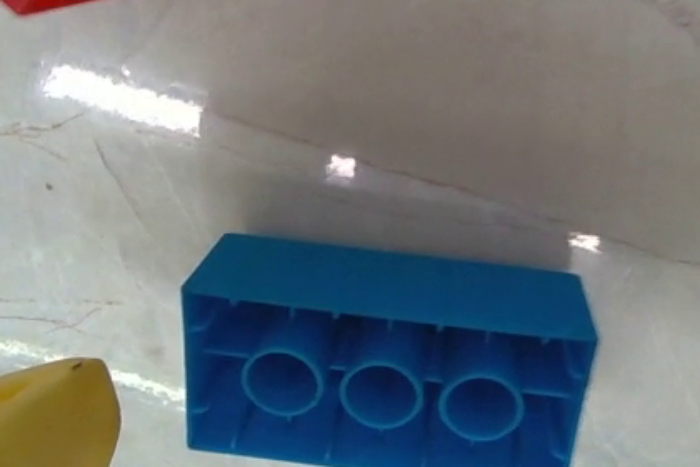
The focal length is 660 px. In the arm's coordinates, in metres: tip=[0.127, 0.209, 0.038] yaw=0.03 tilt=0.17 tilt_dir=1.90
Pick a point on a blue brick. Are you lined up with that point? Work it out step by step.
Blue brick: at (334, 356)
Where the gripper would land: (442, 338)
Error right in the picture ≈ -0.018 m
Error up in the picture ≈ -0.003 m
Picture right, in the arm's axes = (cos(yaw), sin(yaw)) = (cos(0.03), sin(0.03)) = (1.000, 0.030)
Picture up, in the arm's axes = (-sin(yaw), cos(yaw)) = (-0.030, 1.000)
Move = error right × picture right + error up × picture up = -0.018 × (1.000, 0.030) + (-0.003) × (-0.030, 1.000) = (-0.018, -0.004) m
Target = tip + move = (0.127, 0.209) + (-0.018, -0.004) = (0.109, 0.205) m
Distance to move = √((-0.018)² + (-0.004)²) = 0.018 m
Lined up (within 0.02 m)? 0.018 < 0.02, so yes
